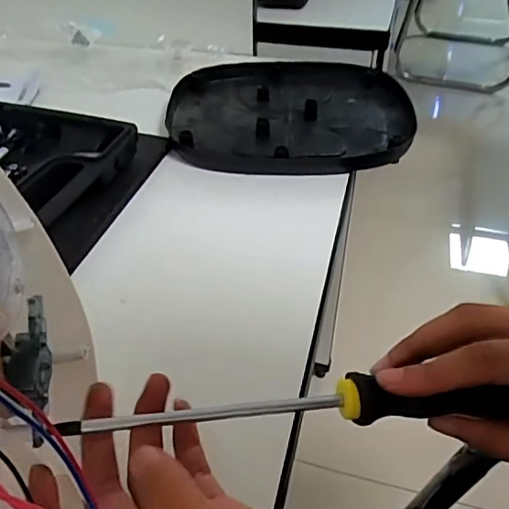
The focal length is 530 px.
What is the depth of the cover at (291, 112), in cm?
50.3
